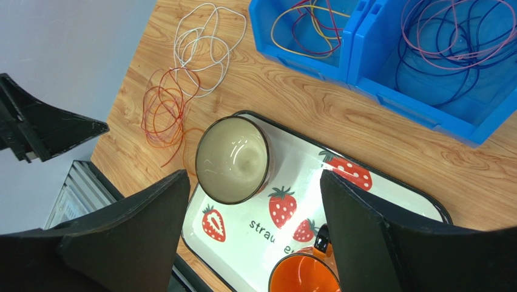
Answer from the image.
What forward advance puts the fingertips level with the bowl at (234, 154) in cm? Round it.
Answer:
approx. 18 centimeters
Exercise: find the lateral displacement from the fingertips to the bowl at (234, 154). (Unit: cm) Round it.
Answer:
3 centimeters left
Which way, and how far, should the hand shift sideways to be centered on the blue bin at (377, 44) in cm? Round it.
Answer:
14 centimeters right
Quick check: fingertips to the orange mug at (304, 272), along the approach axis, how far in cm? Round it.
Answer:
approx. 1 centimeter
Straight-line distance, gripper fingertips to the strawberry-print tray at (241, 235) in cm? Round it.
Answer:
approx. 31 centimeters
